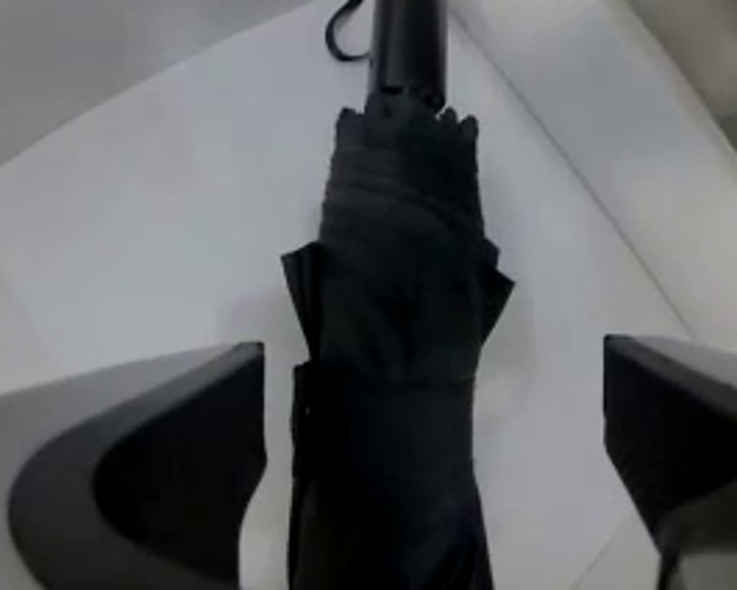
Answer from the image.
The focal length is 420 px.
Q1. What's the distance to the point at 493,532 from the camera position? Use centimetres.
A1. Looks like 19.0 cm.

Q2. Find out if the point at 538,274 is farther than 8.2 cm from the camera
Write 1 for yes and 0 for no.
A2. 1

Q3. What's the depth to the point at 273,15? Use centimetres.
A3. Close to 17.2 cm.

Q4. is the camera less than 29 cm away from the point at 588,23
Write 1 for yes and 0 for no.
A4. 1

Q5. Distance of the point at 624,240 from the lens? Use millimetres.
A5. Around 202 mm.

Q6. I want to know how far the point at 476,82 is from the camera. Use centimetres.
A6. The point at 476,82 sits about 18.8 cm away.

